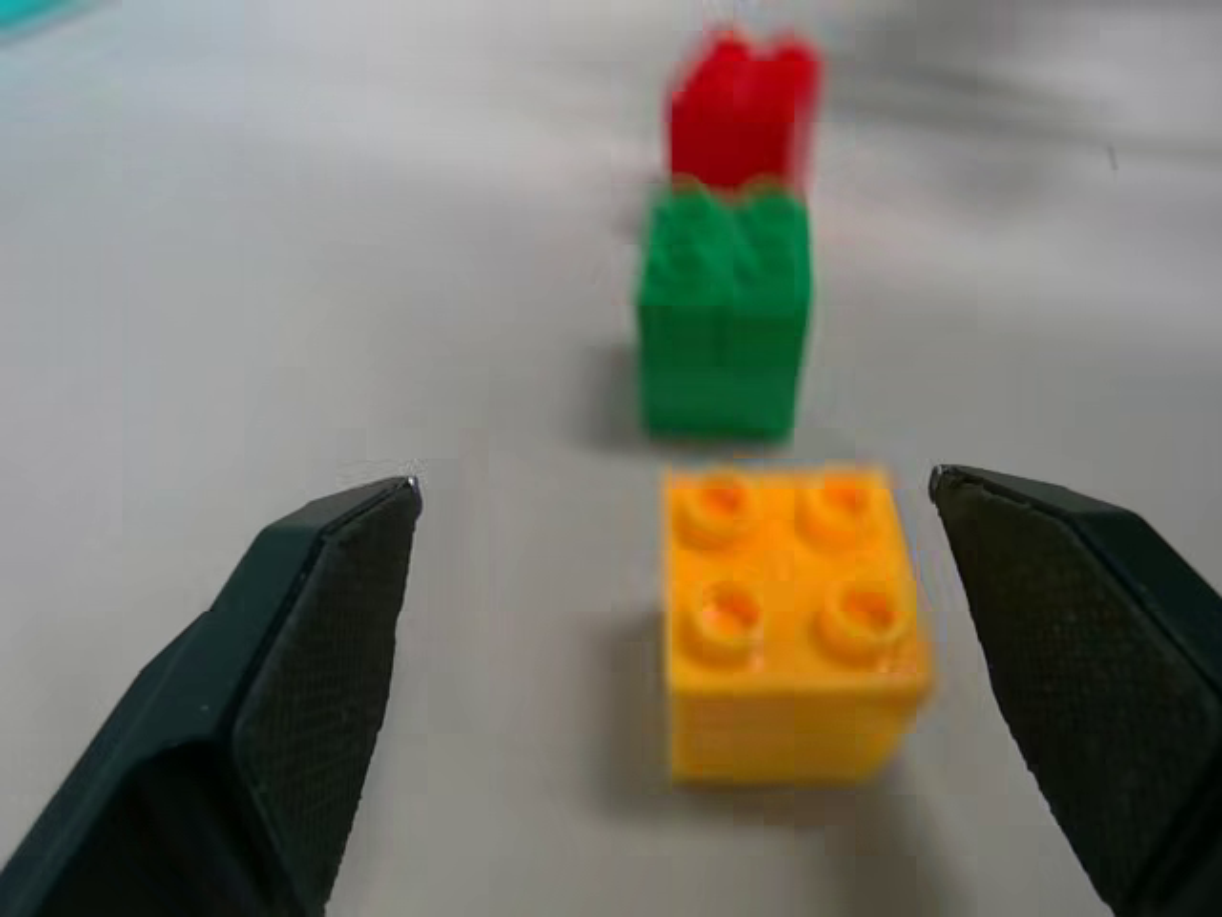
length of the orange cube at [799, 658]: 4.2 centimeters.
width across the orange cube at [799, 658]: 3.0 centimeters.
